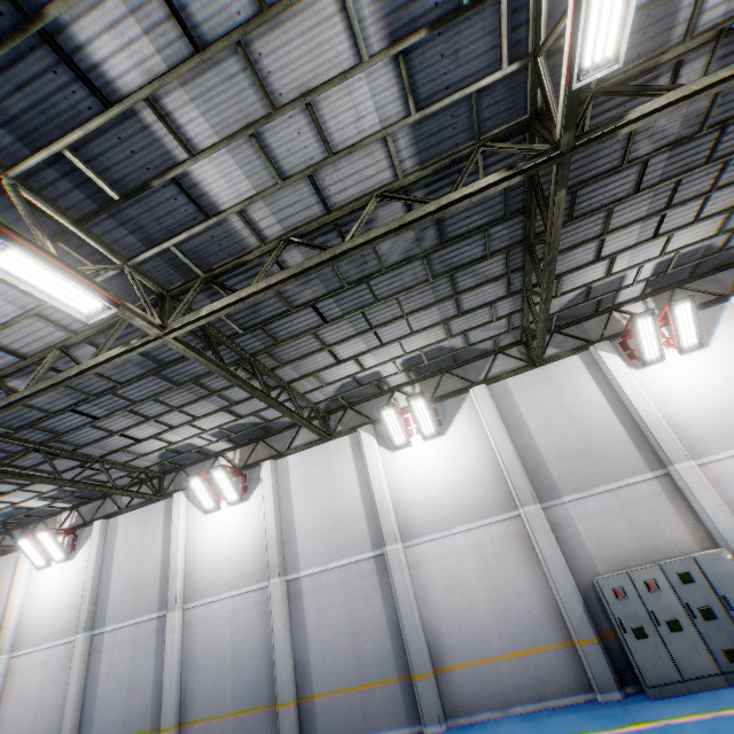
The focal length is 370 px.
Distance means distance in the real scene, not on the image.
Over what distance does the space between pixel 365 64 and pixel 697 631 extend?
12297 mm

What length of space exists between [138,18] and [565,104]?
17.8 feet

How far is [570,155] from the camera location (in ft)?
18.6

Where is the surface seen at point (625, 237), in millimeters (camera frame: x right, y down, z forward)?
(6584, -3285, 9344)

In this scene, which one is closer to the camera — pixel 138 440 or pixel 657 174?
pixel 657 174

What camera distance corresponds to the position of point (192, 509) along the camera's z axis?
46.2 ft

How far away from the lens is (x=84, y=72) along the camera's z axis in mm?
4539

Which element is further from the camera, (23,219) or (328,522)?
(328,522)

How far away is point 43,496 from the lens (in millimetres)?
14586

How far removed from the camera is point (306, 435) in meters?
13.9

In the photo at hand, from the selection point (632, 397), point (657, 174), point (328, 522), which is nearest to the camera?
point (657, 174)

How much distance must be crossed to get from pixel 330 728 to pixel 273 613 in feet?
10.4

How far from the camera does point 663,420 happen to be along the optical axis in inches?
394

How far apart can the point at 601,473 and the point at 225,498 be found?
1223cm

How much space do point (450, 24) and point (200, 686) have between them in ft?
55.4

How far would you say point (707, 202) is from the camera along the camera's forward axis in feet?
29.2

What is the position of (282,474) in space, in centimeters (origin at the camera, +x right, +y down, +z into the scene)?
(-308, 392, 1342)

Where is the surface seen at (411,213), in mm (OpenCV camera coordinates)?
(735, -2549, 6109)

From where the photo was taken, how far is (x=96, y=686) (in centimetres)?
1234

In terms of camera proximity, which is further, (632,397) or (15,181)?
(632,397)

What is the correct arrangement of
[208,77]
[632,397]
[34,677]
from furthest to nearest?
[34,677] > [632,397] > [208,77]

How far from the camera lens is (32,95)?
15.1 feet

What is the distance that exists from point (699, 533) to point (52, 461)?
18.1 m
